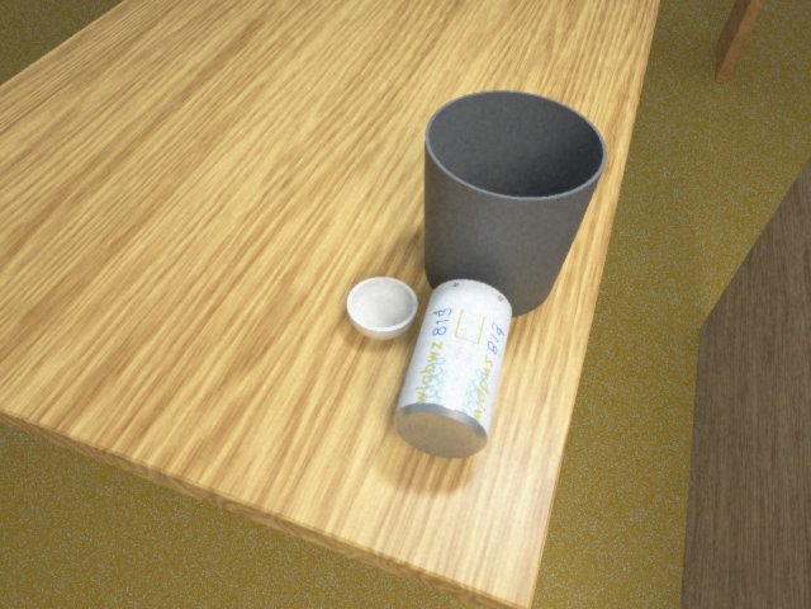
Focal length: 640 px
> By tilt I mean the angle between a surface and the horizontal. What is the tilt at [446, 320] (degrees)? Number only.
24
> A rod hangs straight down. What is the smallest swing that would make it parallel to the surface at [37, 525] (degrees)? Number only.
90
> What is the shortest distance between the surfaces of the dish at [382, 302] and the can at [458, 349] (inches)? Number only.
0.4
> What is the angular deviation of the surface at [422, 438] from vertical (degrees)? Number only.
0
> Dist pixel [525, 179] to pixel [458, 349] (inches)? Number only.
8.1
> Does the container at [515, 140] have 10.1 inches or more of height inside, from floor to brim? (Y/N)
N
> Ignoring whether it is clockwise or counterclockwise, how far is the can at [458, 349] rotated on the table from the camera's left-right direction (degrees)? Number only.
76
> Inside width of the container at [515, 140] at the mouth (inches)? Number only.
5.1
